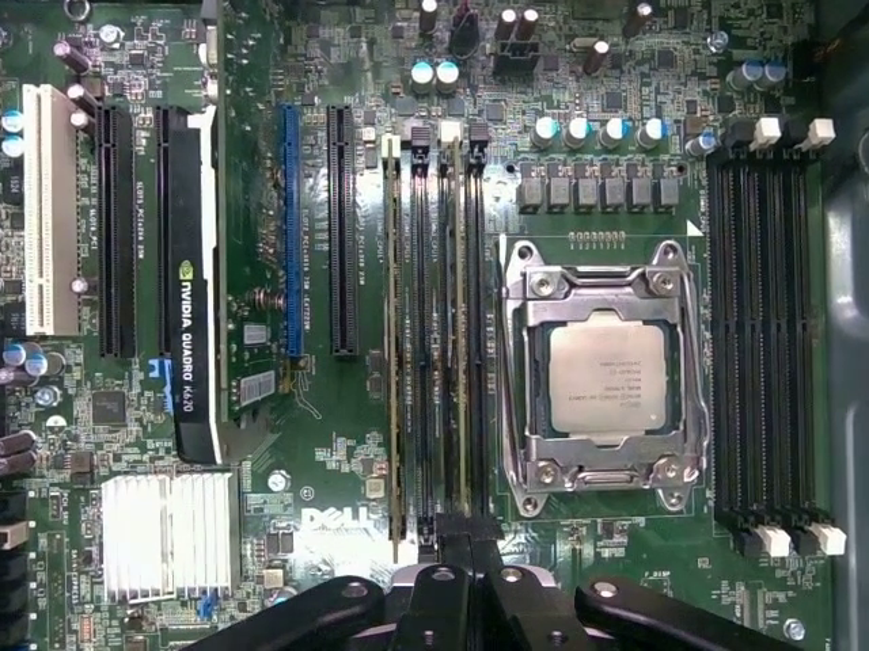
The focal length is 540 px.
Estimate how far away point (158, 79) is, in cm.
19.8
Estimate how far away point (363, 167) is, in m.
0.20
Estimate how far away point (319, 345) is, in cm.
20.0
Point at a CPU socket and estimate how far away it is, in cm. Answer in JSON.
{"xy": [599, 342], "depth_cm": 19.7}
